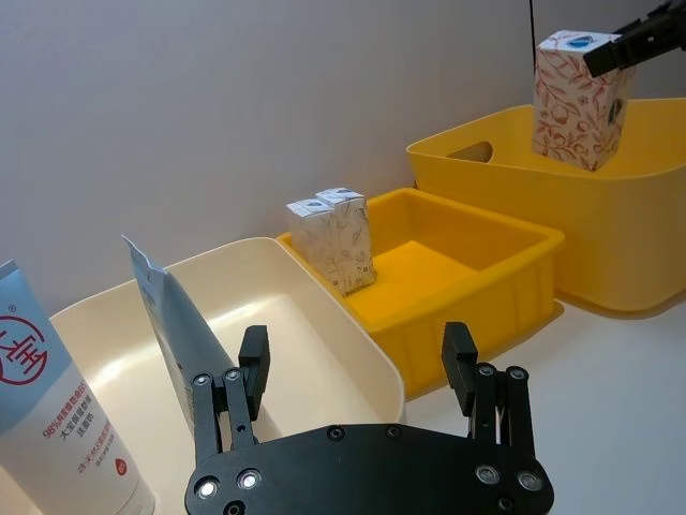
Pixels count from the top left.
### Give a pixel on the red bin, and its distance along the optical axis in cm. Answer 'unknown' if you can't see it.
unknown

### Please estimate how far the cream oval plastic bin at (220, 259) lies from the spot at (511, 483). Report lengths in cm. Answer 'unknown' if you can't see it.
approximately 40.1 cm

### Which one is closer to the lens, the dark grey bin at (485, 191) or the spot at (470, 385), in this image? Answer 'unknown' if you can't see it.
unknown

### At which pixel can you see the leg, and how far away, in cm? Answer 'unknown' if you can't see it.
unknown

